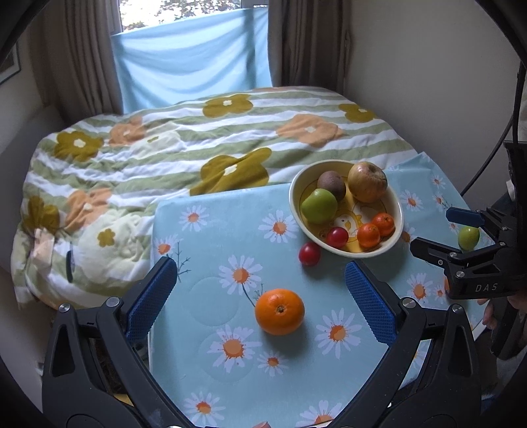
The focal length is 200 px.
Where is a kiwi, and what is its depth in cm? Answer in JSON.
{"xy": [330, 180], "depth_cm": 32.1}
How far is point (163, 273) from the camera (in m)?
0.094
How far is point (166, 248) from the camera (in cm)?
29.4
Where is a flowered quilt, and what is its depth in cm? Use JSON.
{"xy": [97, 178], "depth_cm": 67.8}
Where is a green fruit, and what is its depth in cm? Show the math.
Position in the image: (319, 207)
Edges: (307, 220), (333, 194)
Span in pixels = √((333 − 307)² + (220 − 194)²) = 37 px
Actual span ≈ 5.4 cm
Depth = focal length × actual span ÷ span in pixels = 200 × 5.4 ÷ 37 = 29.2 cm
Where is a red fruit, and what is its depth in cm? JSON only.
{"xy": [310, 252], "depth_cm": 26.2}
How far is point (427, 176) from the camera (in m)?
0.391
